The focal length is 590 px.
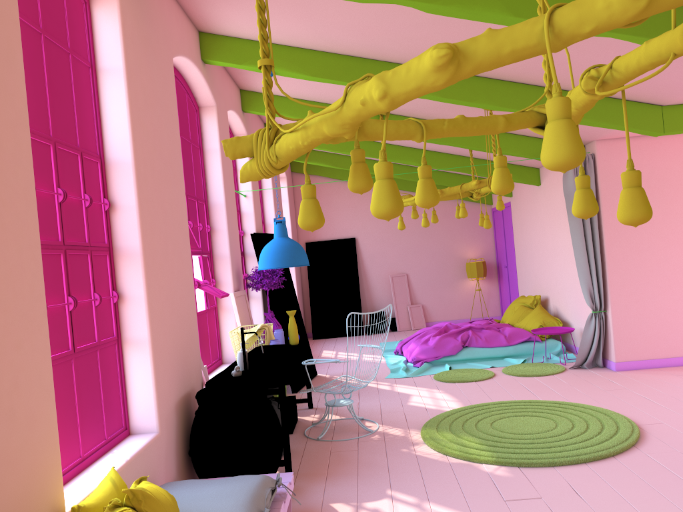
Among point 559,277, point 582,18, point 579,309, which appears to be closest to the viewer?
point 582,18

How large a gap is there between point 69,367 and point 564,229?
24.7ft

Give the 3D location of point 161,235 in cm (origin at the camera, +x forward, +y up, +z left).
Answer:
(423, 19, 129)

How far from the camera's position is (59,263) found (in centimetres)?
319

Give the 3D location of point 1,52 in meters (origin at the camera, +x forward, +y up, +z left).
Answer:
(2.46, 0.87, 1.41)

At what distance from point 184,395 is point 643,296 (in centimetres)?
586

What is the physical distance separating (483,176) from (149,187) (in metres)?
6.95

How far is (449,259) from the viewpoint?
532 inches

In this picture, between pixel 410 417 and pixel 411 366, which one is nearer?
pixel 410 417

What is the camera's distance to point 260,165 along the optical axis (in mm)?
2330

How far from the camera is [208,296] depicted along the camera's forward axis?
20.0ft

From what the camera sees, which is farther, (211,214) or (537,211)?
(537,211)

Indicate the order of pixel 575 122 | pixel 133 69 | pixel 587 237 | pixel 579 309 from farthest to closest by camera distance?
pixel 579 309 > pixel 587 237 > pixel 133 69 > pixel 575 122

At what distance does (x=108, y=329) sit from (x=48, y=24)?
71.5 inches

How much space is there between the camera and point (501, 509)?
386 cm

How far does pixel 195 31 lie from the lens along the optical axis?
580cm

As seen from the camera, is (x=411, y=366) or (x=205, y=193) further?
(x=411, y=366)

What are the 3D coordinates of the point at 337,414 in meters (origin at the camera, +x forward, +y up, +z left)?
(6.63, -1.70, 0.05)

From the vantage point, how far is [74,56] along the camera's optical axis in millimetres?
3602

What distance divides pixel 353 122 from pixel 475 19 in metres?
2.57

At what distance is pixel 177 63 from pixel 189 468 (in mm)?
3628

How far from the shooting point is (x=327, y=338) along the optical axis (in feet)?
43.2

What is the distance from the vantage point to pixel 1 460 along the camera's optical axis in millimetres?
2209
